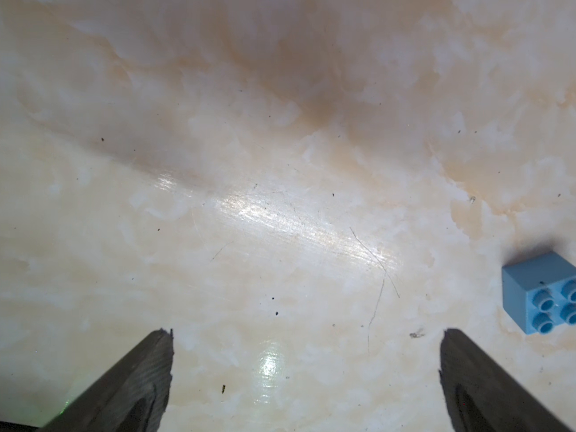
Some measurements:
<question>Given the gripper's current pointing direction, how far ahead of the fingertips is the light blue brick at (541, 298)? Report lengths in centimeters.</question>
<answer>5.0 cm.</answer>
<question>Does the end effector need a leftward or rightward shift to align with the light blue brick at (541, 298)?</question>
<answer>Right.</answer>
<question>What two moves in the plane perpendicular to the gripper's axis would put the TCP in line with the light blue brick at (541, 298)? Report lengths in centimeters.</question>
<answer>12.5 cm to the right, 3.2 cm down.</answer>
